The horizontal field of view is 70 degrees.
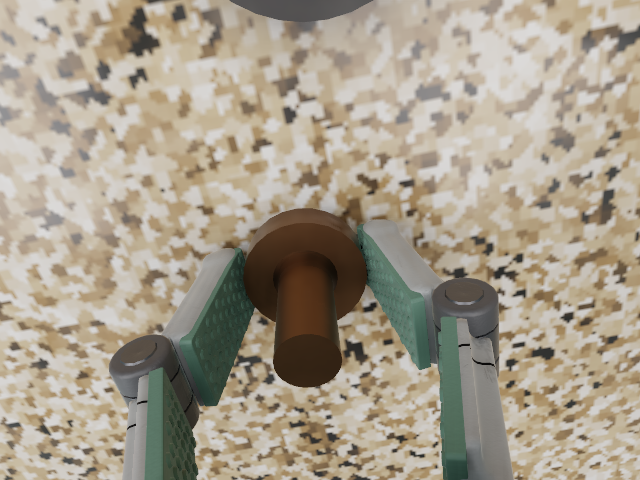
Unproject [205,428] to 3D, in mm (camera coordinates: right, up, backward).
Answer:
(-50, -83, -202)

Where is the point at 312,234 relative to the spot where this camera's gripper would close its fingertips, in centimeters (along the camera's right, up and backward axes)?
(0.2, 1.5, 0.9)

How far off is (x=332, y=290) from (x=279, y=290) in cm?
1.7

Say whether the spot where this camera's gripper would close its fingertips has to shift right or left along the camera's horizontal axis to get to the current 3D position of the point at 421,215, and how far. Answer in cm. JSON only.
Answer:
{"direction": "right", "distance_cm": 4.0}

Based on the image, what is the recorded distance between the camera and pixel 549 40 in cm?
13.7

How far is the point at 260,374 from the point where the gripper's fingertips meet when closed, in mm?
57

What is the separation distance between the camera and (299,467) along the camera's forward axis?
8.54 inches

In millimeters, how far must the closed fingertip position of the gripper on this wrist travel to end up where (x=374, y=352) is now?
52

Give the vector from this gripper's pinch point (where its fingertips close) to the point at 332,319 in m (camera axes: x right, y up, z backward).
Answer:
(0.008, -0.009, 0.031)

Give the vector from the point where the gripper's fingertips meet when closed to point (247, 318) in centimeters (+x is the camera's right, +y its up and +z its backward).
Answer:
(-2.0, -1.4, -0.1)

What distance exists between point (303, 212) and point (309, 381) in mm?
57

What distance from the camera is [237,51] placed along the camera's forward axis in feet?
0.440

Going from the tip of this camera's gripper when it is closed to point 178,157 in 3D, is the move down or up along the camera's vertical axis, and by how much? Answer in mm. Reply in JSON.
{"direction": "up", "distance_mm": 40}

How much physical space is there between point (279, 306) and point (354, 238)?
3.8 cm

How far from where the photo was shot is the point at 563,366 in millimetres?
196

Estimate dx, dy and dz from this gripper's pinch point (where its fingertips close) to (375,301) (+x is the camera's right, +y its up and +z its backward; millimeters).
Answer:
(26, -10, -19)

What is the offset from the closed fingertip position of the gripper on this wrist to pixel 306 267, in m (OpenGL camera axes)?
(0.001, 0.005, 0.013)

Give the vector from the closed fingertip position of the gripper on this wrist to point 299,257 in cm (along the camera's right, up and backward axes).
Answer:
(-0.2, 0.8, 0.8)

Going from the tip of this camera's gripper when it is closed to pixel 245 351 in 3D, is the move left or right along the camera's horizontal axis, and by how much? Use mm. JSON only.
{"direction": "left", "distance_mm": 25}

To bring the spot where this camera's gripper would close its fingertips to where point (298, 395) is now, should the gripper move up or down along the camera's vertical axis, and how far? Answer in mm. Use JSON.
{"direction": "down", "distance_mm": 53}
